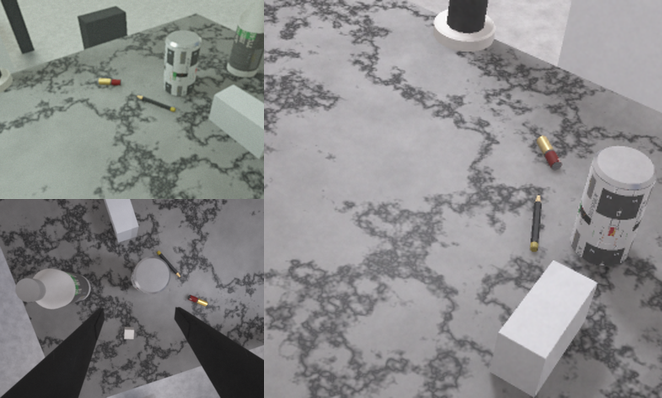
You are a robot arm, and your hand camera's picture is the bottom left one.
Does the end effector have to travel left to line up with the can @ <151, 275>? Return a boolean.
False
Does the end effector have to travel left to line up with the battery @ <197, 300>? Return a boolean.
False
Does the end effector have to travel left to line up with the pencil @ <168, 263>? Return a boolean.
False
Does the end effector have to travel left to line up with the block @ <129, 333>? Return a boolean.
True
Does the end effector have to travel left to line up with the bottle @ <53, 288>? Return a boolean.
True
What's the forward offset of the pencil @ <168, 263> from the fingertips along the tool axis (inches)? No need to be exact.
9
